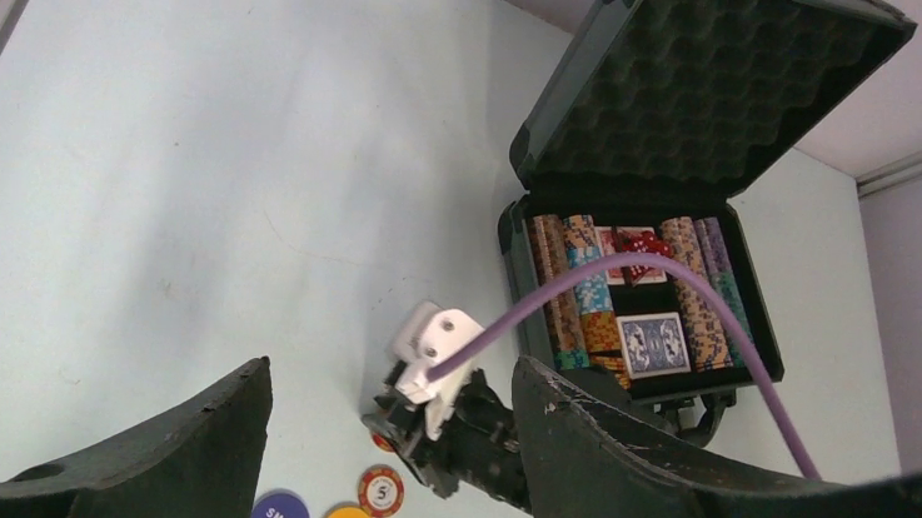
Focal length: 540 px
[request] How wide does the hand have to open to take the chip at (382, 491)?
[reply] 3.8 cm.
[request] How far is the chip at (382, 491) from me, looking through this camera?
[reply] 44.6 cm.
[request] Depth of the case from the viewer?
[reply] 48.1 cm.
